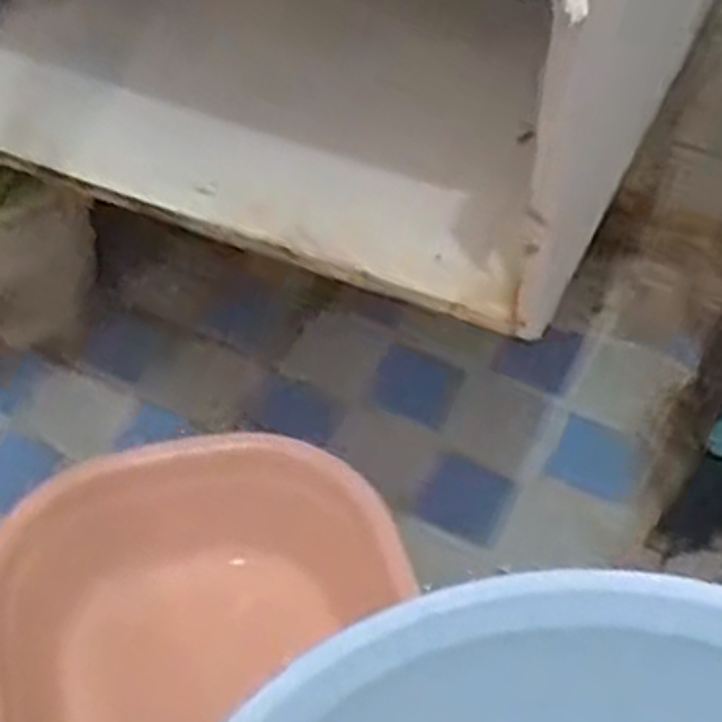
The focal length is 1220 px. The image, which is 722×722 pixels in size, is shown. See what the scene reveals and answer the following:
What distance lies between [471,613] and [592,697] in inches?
4.27

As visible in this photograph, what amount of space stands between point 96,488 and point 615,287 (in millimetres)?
467

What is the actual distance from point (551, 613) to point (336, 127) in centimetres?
41.8

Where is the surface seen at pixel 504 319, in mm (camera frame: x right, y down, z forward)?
(67, -20, 592)

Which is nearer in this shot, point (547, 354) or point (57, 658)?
point (57, 658)

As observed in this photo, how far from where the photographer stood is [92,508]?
809 mm

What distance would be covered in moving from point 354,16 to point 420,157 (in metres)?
0.107

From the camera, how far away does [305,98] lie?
2.743 ft

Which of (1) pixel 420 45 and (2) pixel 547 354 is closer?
(1) pixel 420 45

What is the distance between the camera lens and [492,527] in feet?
3.105

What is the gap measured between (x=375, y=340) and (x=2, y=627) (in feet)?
1.245

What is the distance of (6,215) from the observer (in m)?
0.892

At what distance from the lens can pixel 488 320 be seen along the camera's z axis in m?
0.592

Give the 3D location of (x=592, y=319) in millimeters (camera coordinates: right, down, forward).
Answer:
(187, -34, 1027)

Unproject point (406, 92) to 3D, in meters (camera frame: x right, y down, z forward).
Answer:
(0.031, -0.185, 0.851)

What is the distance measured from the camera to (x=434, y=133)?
2.831ft

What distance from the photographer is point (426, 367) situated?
1.014 metres

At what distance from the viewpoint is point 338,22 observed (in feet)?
2.710

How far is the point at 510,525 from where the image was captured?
94.8 cm

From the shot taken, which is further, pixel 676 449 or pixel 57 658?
pixel 676 449

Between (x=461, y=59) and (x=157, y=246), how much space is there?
292 mm
